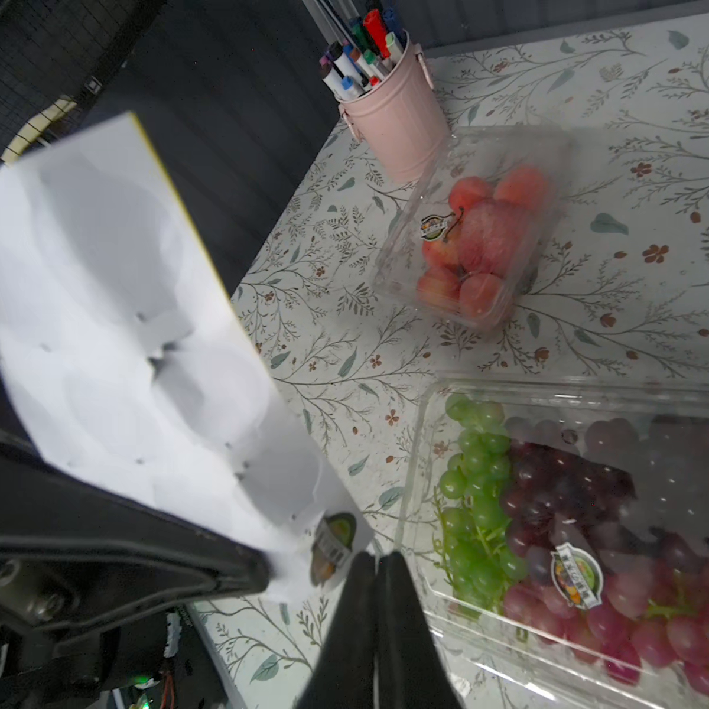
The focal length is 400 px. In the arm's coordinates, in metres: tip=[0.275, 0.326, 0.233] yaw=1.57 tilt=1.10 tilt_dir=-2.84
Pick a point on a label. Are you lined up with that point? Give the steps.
Label: at (576, 572)
Spot straight below the gripper: (386, 574)
Error right in the image ≈ 0.027 m
Error up in the image ≈ 0.007 m
Image right, in the arm's axes = (cos(yaw), sin(yaw)) = (cos(1.57), sin(1.57)) = (0.001, 1.000)
Image up, in the arm's axes = (-sin(yaw), cos(yaw)) = (-1.000, 0.001)
Move = error right × image right + error up × image up = 0.027 × (0.001, 1.000) + 0.007 × (-1.000, 0.001) = (-0.007, 0.027) m
Goal = tip + move = (0.275, 0.326) + (-0.007, 0.027) = (0.268, 0.353) m
Length of the move = √((-0.007)² + 0.027²) = 0.028 m
Lined up (within 0.02 m)? 0.028 ≥ 0.02, so no
